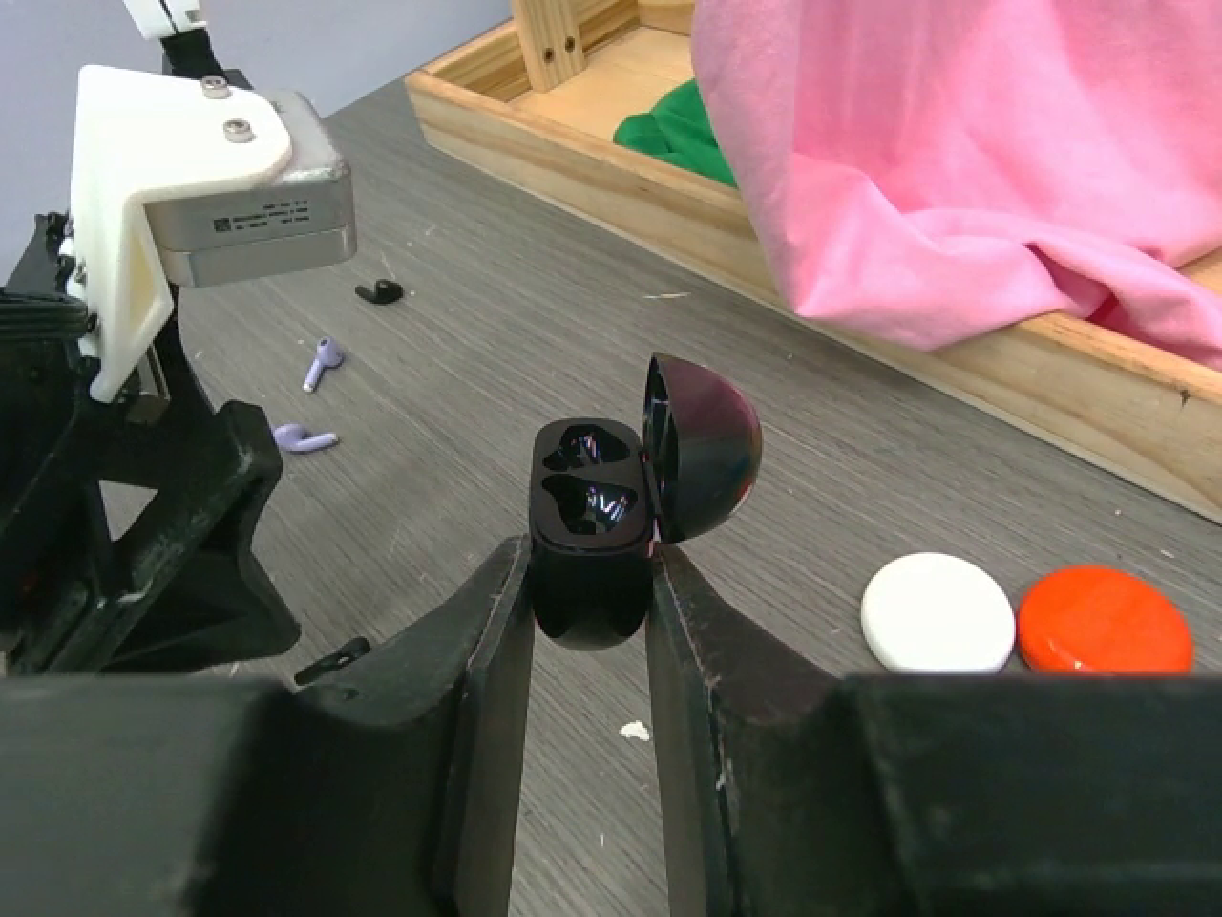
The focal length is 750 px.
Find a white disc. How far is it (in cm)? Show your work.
Position in the image: (936, 612)
Endpoints: (862, 612), (1012, 612)
Span in pixels = 1012 - 862 = 150 px
True span ≈ 4.8 cm
Depth = focal length * true span / span in pixels = 750 * 4.8 / 150 = 24.0 cm
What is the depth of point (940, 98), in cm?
32.2
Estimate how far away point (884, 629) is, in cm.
25.9
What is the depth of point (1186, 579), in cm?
26.3
